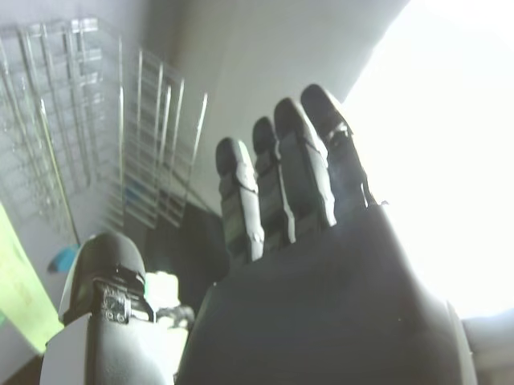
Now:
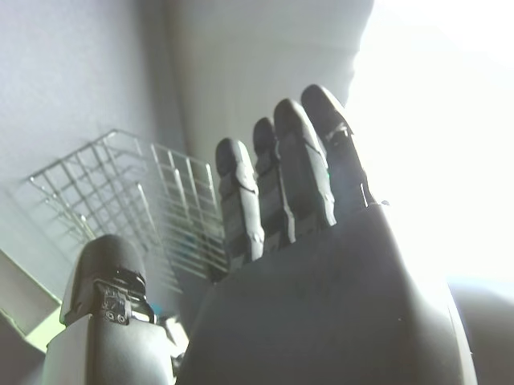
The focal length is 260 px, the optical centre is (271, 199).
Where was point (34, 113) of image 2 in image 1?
out of view
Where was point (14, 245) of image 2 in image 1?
out of view
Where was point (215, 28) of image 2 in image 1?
out of view
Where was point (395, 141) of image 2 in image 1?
[384, 137]
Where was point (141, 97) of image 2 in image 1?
out of view
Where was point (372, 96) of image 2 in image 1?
[381, 85]
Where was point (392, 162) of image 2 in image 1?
[374, 157]
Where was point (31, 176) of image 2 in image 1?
out of view
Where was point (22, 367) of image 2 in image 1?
out of view
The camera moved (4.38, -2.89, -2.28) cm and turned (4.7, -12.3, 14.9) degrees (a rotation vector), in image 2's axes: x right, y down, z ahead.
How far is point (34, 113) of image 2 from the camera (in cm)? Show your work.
Match in image 1: out of view, so can't triangulate
Depth by eye ≈ 25.0 cm
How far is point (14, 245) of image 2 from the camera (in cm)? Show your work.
Match in image 1: out of view, so can't triangulate
Depth by eye ≈ 27.7 cm
